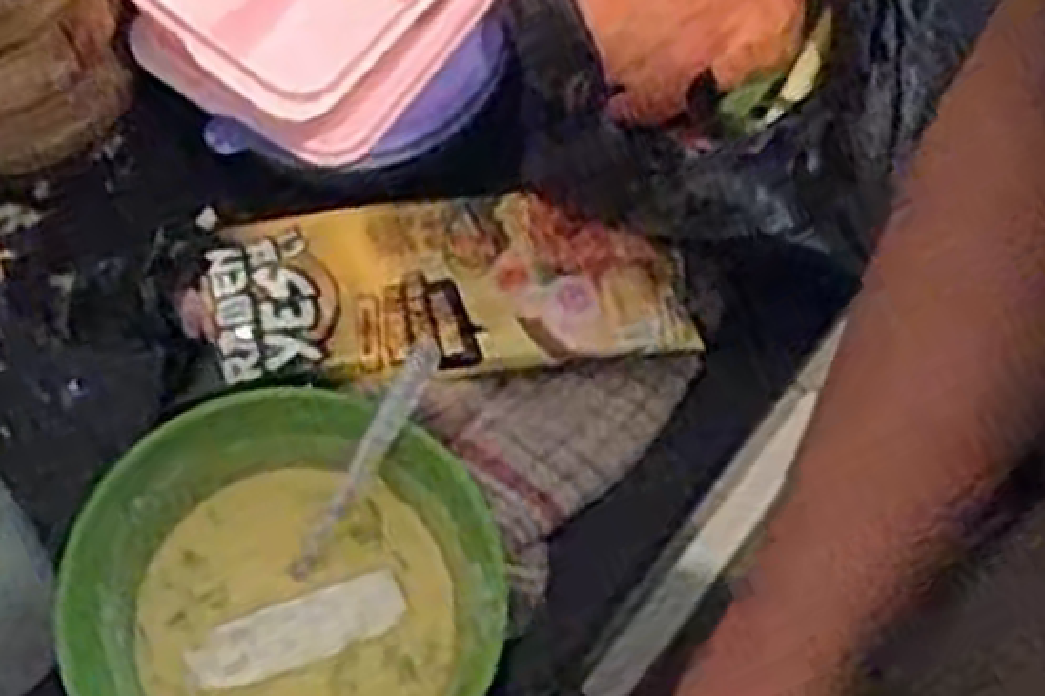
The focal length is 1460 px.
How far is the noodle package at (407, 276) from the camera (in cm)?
65.8
